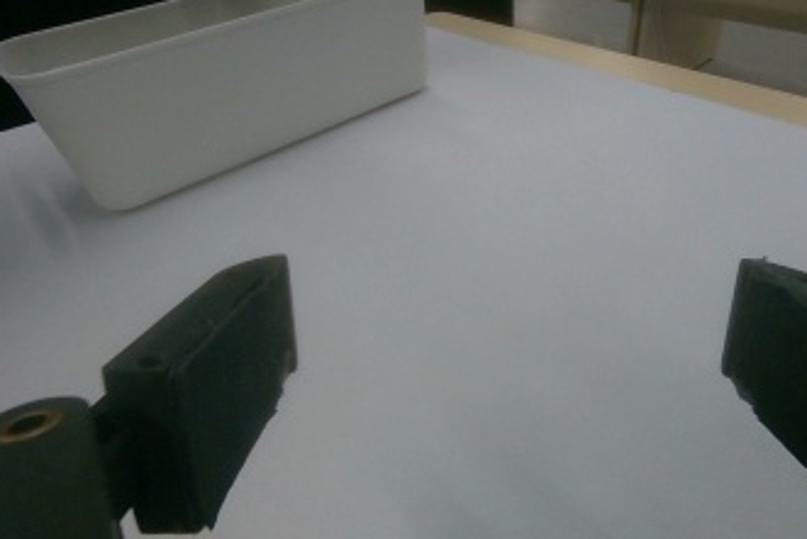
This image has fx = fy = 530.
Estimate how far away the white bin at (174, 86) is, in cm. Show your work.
Actual size ≈ 25.5 cm
Opposite edges: (43, 129), (423, 38)
Size in the image = √((423 − 43)² + (129 − 38)²) = 391 px
Depth = focal length × actual size / size in the image = 530 × 25.5 / 391 = 34.6 cm
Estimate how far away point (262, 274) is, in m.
0.09
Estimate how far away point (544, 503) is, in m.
0.18
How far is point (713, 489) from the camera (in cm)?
17.9
